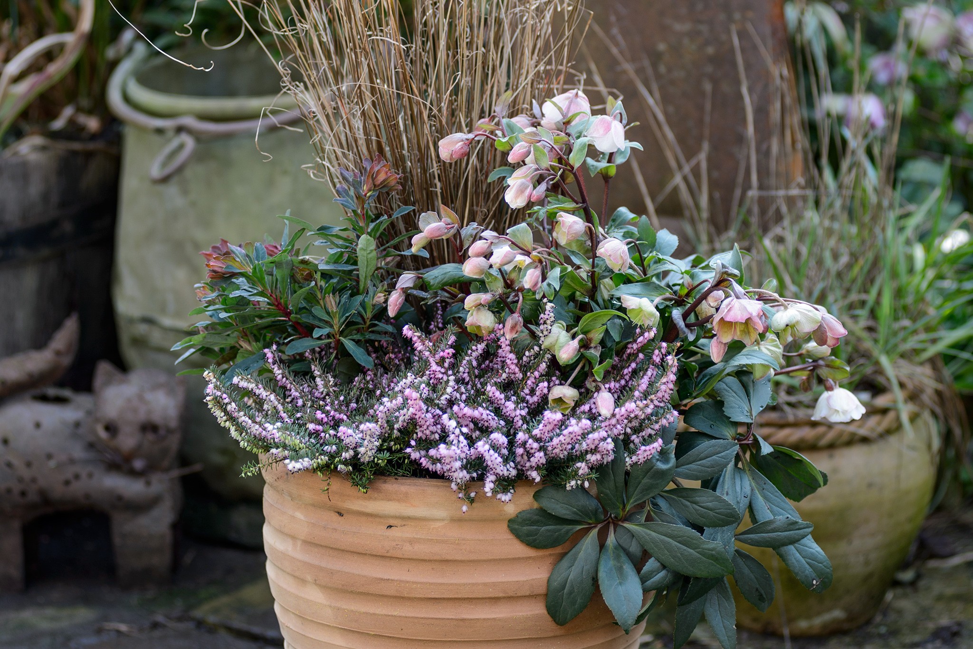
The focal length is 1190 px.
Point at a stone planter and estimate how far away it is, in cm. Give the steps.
Position in the image: (852, 516)
Opposite edges: (801, 634), (892, 399)
Apparent size = sqrt((892 - 801)**2 + (634 - 399)**2) = 252 px
Real size ~ 32.0 cm
Depth = focal length * real size / apparent size = 1190 * 32.0 / 252 = 151.1 cm
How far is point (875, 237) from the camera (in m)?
1.684
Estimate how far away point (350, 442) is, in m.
0.915
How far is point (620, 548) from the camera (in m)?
0.928
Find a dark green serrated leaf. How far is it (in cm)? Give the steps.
Position in the image: (682, 549)
Opposite edges: (622, 524), (732, 570)
Apparent size = sqrt((732 - 622)**2 + (570 - 524)**2) = 119 px
Real size ~ 9.0 cm
Depth = focal length * real size / apparent size = 1190 * 9.0 / 119 = 90.0 cm
